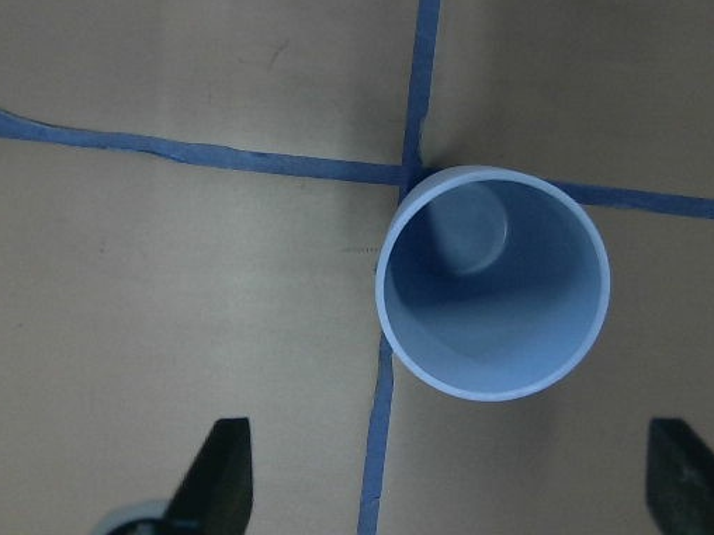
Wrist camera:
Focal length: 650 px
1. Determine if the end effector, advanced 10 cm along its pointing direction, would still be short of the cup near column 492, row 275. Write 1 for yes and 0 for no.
1
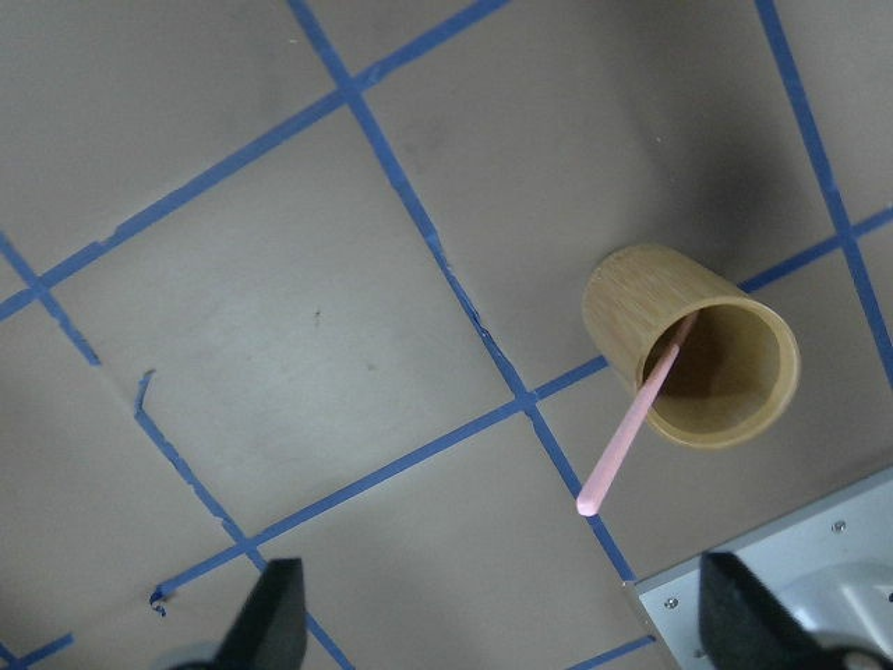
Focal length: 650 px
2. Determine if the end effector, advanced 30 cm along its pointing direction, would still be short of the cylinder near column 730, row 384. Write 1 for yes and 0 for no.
0
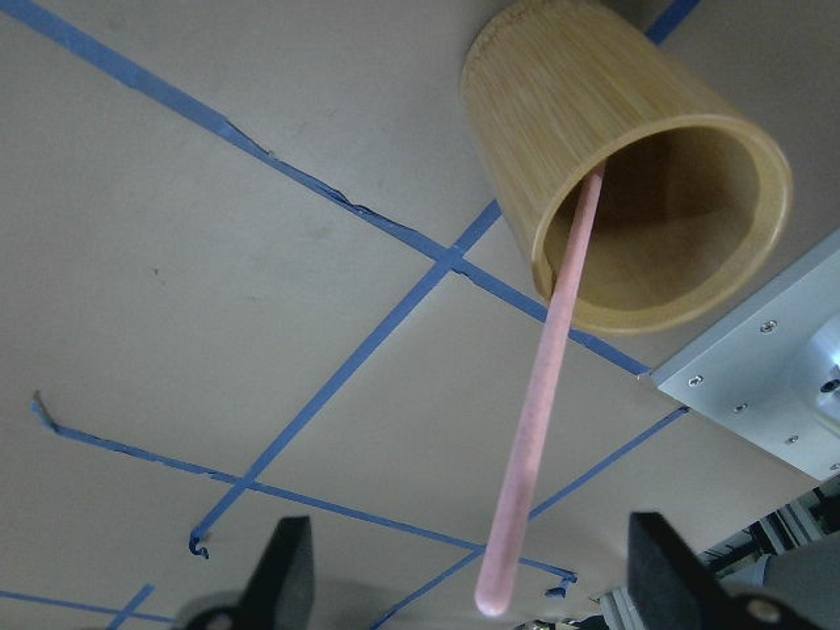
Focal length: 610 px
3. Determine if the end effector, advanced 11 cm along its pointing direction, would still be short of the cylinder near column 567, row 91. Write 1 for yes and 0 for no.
0
